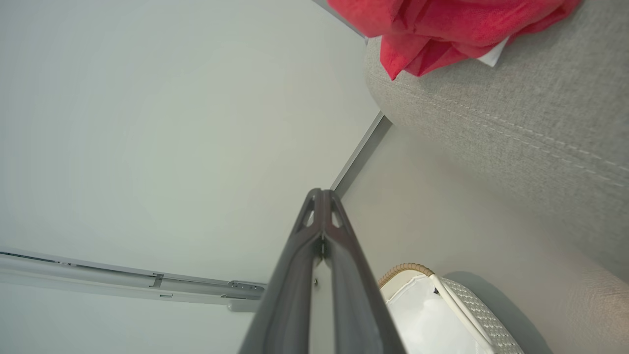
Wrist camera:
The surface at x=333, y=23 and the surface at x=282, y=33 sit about 5.0 inches from each other.
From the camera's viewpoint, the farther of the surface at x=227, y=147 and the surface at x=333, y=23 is the surface at x=227, y=147.
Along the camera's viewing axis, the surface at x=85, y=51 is 19.2 inches out.
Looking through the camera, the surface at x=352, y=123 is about 29.3 inches away.
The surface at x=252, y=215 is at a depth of 33.7 inches.
